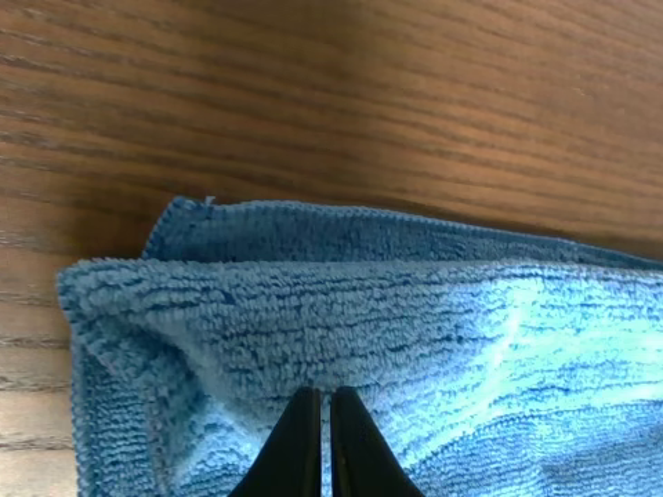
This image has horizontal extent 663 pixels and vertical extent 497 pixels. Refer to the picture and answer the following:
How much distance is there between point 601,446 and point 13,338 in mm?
198

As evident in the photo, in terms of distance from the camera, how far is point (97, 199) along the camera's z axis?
106mm

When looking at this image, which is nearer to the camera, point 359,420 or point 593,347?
point 359,420

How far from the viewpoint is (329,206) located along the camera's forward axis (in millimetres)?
125

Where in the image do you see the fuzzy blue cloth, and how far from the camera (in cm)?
[426,347], 11.9 cm

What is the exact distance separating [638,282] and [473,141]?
0.076 m

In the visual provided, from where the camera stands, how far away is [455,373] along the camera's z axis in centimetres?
12.6

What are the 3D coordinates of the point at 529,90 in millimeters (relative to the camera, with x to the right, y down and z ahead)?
(72, -58, 166)

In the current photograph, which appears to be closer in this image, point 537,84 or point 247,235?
point 247,235

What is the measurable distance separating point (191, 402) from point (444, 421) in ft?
0.243

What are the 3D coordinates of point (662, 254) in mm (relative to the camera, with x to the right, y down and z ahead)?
(151, 3, 208)

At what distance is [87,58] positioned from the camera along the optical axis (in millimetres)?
103

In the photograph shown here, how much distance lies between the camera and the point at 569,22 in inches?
6.81

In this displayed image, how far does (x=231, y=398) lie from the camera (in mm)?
97

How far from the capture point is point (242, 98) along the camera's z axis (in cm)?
12.0

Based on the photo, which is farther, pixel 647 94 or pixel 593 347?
pixel 647 94

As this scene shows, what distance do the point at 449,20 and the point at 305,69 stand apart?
0.056 meters

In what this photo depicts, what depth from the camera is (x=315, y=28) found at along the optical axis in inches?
5.03
